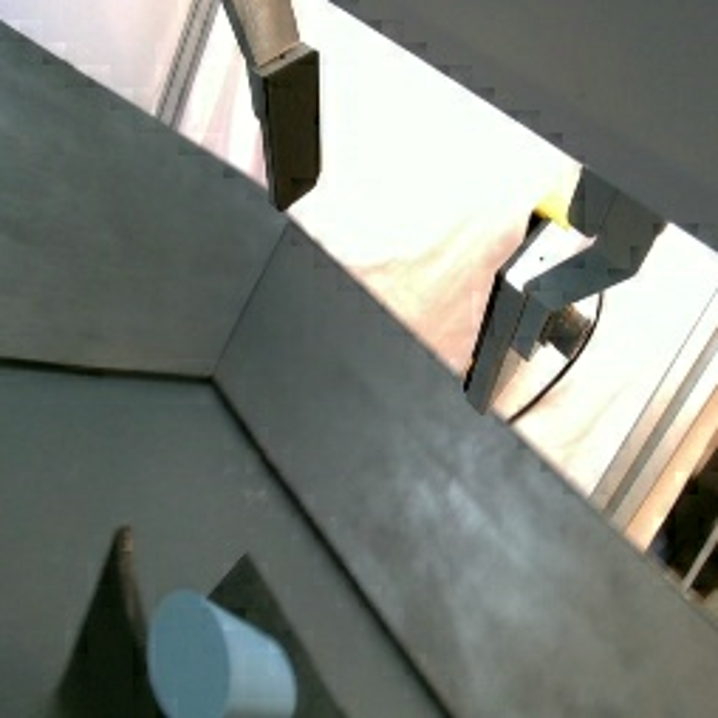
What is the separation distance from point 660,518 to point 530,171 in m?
0.326

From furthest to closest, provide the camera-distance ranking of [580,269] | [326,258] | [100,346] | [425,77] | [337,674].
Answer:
1. [425,77]
2. [326,258]
3. [100,346]
4. [337,674]
5. [580,269]

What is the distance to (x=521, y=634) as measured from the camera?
360 millimetres

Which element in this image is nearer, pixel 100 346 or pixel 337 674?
pixel 337 674

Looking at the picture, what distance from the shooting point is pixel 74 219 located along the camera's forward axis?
0.377 metres

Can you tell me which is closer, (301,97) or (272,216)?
(301,97)

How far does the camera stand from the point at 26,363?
13.50 inches

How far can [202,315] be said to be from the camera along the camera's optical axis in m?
0.484

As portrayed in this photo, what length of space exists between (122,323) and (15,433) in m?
0.130

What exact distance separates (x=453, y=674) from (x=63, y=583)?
0.277 meters

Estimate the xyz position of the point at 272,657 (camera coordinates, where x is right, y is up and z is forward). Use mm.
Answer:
(-43, -113, 220)

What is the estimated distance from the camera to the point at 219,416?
0.460m

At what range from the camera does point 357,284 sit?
1.849 feet

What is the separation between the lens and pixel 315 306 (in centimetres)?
54.1

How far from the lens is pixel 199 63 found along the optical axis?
88.3 cm

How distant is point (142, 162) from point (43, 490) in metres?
0.267

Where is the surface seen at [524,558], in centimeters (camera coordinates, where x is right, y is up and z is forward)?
(14.6, -13.2, 39.1)

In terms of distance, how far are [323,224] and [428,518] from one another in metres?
0.403

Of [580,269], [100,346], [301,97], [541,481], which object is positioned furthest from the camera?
[541,481]

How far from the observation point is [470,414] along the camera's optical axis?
466mm

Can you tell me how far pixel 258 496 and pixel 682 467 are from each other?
0.430 metres

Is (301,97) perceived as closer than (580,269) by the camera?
No

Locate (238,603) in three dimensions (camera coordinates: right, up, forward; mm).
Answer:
(-74, -113, 270)
